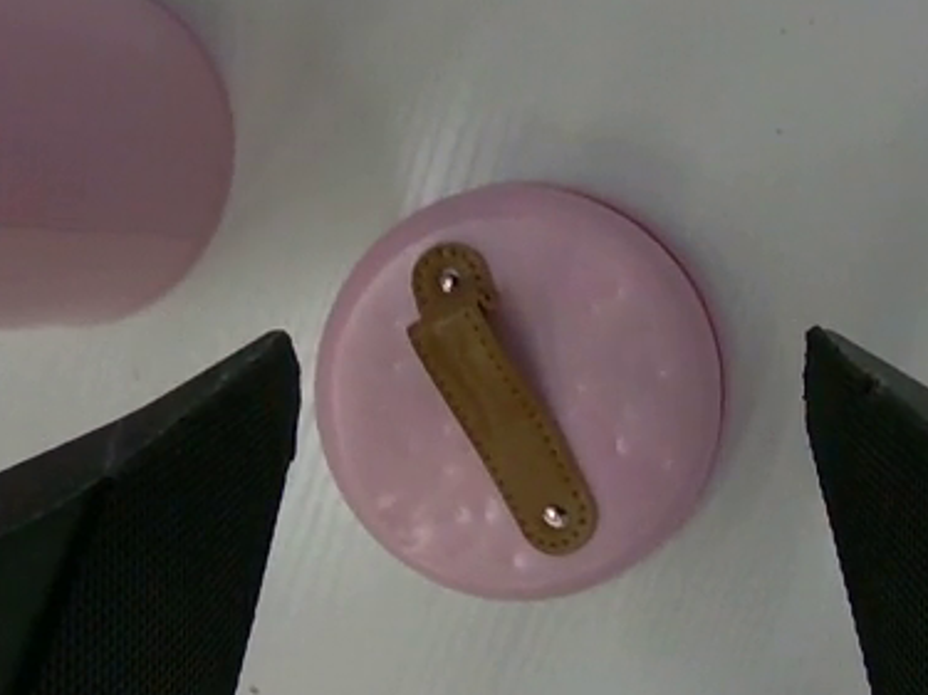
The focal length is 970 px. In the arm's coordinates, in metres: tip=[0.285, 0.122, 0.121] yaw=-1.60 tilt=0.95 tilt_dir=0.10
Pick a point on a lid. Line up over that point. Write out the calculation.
Lid: pixel (612, 347)
Where the gripper would land: (609, 335)
Offset right in the image: about 0.000 m
Offset up in the image: about -0.003 m
Image right, in the arm's axes = (cos(yaw), sin(yaw)) = (cos(-1.60), sin(-1.60)) = (-0.029, -1.000)
Image up, in the arm's axes = (-sin(yaw), cos(yaw)) = (1.000, -0.029)
Move = offset right * image right + offset up * image up = 0.000 * (-0.029, -1.000) + (-0.003) * (1.000, -0.029) = (-0.003, 0.000) m
New position = tip + move = (0.285, 0.122) + (-0.003, 0.000) = (0.282, 0.122) m
Length of the move = sqrt((-0.003)^2 + 0.000^2) = 0.003 m
Lined up already (within 0.02 m)? 0.003 < 0.02, so yes
